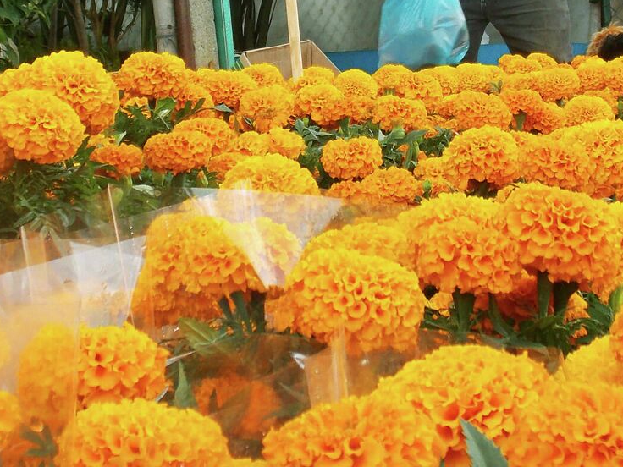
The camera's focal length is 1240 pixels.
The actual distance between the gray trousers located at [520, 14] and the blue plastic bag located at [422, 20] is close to 0.5 m.
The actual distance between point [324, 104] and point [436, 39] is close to 1.1 m.
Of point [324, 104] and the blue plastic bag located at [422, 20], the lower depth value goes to point [324, 104].
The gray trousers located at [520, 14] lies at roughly 3.8 m from the camera.
